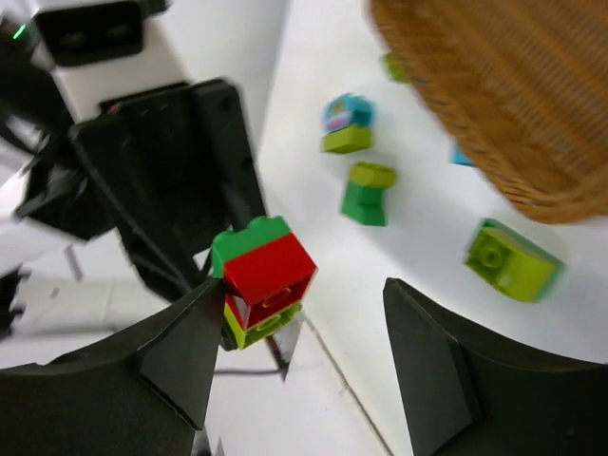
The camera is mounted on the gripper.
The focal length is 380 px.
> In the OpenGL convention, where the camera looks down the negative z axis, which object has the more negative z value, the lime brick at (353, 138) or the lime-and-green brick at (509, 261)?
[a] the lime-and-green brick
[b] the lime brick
[b] the lime brick
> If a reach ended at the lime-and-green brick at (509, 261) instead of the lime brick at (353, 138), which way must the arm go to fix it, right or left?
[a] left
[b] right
[a] left
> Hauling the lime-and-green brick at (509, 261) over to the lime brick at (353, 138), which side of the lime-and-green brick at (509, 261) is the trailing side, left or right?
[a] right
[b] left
[a] right
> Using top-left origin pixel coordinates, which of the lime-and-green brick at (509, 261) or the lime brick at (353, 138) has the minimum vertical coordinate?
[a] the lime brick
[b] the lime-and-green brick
[a] the lime brick
